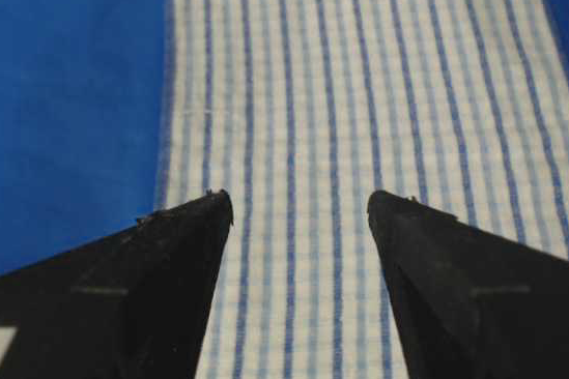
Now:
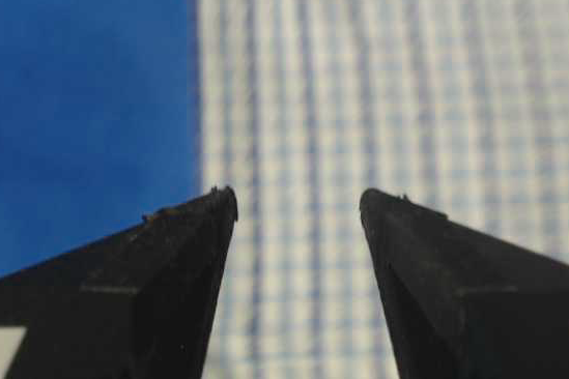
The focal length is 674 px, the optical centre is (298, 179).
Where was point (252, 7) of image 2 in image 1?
[192, 146]
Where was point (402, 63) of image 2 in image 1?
[307, 187]
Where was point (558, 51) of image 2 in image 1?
[429, 178]
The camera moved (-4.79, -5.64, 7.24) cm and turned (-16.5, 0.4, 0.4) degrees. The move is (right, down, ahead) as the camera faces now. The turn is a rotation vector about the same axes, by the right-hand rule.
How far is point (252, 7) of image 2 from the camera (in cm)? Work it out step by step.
In image 1: (192, 146)
Lens distortion: small
With the camera's turn undone = (192, 146) rotated by (16.5, -0.4, -0.4) degrees = (180, -56)
Shift in x = 180 - 252 = -72 px
Pixels from centre = 180 - 298 = -118 px
Depth = (focal length × move right - pixels from centre × move ahead) / shift = (674 × (-4.79) - (-118) × 7.24) / (-72) = (-3228.46 - (-854.32)) / (-72) = -2374.14 / (-72) = 33.0 cm
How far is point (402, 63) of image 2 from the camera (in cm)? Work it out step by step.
In image 1: (307, 187)
Lens distortion: small
With the camera's turn undone = (307, 187) rotated by (16.5, -0.4, -0.4) degrees = (302, -12)
Shift in x = 302 - 402 = -100 px
Pixels from centre = 302 - 298 = 4 px
Depth = (focal length × move right - pixels from centre × move ahead) / shift = (674 × (-4.79) - 4 × 7.24) / (-100) = (-3228.46 - 28.96) / (-100) = -3257.42 / (-100) = 32.6 cm
